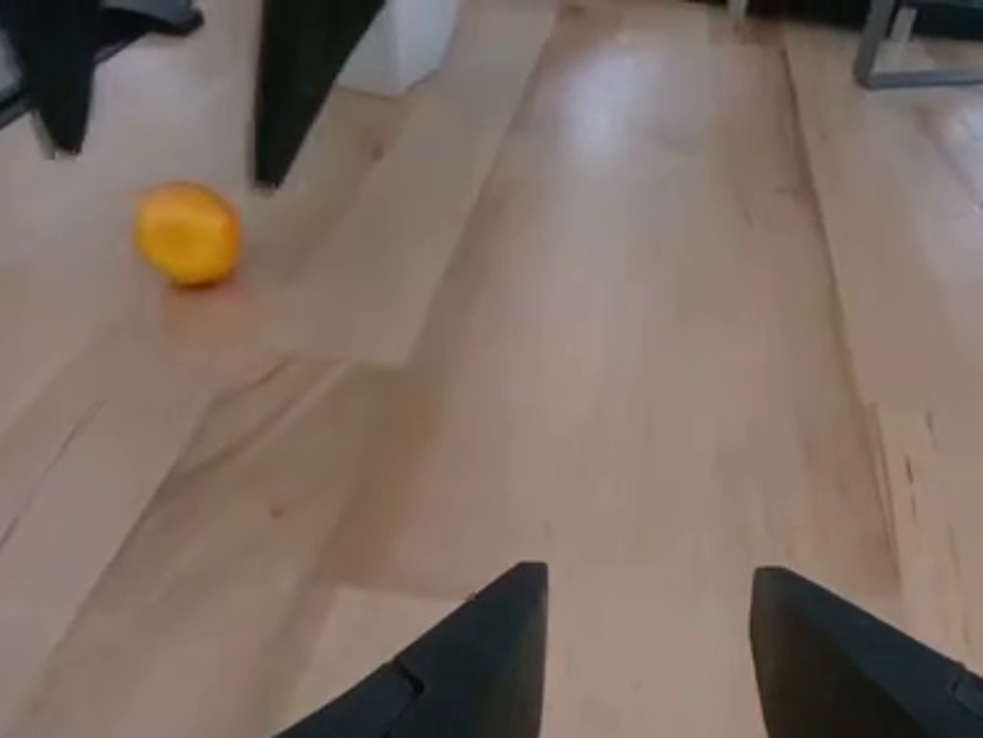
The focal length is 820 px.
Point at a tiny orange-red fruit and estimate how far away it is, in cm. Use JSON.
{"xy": [186, 223], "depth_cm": 24.6}
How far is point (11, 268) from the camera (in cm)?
25.9
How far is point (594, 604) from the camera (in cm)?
18.9
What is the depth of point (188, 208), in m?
0.246
